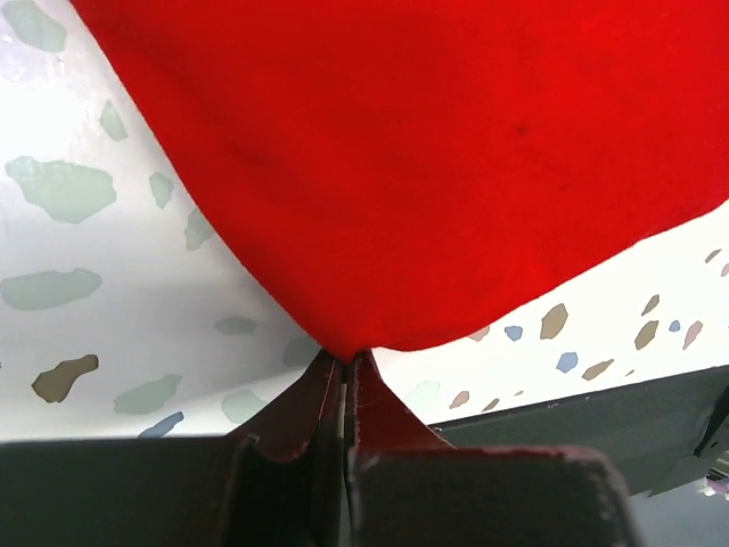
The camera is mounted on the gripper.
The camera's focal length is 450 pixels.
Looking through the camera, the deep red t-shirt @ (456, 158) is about 0.12 m away.
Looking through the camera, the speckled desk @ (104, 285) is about 0.11 m away.
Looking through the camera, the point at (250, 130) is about 0.10 m away.
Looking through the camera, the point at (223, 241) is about 0.12 m away.
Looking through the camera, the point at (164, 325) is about 0.12 m away.
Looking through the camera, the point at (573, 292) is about 0.18 m away.
